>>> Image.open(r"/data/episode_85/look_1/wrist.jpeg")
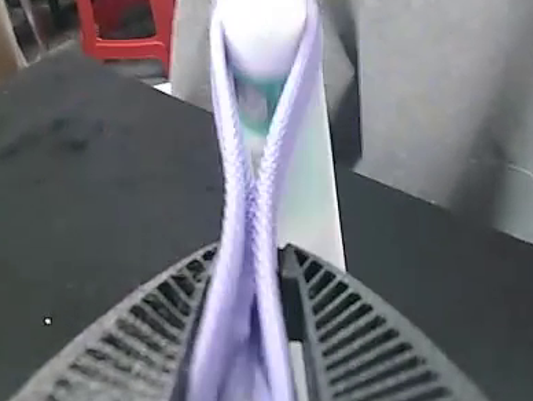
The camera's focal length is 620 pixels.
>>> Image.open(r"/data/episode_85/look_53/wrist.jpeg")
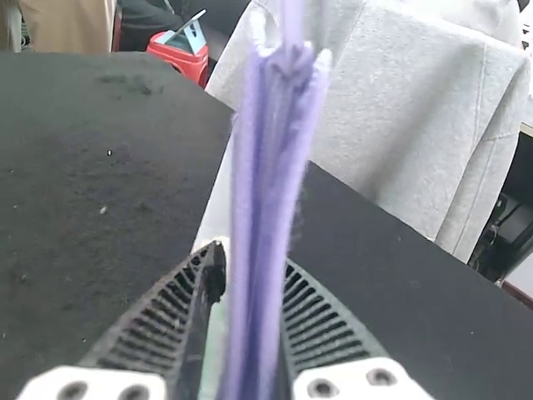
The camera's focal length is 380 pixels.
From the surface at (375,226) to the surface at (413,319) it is 11.9 cm.
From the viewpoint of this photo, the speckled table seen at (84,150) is 40.9 cm away.
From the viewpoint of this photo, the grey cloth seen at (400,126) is 61.7 cm away.
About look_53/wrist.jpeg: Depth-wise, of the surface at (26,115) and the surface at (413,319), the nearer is the surface at (413,319).
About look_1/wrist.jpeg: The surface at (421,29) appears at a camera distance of 58.5 cm.
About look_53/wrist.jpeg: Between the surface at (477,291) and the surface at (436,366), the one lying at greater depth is the surface at (477,291).
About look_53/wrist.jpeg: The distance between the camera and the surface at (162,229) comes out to 35.2 cm.
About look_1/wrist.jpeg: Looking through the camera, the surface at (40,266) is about 55.1 cm away.
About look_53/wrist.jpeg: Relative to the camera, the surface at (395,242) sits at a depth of 42.2 cm.
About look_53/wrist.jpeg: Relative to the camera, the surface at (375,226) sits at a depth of 43.5 cm.
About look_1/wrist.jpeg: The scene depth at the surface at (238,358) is 11.4 cm.
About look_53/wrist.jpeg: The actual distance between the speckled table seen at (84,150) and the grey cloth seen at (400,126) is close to 47.4 cm.
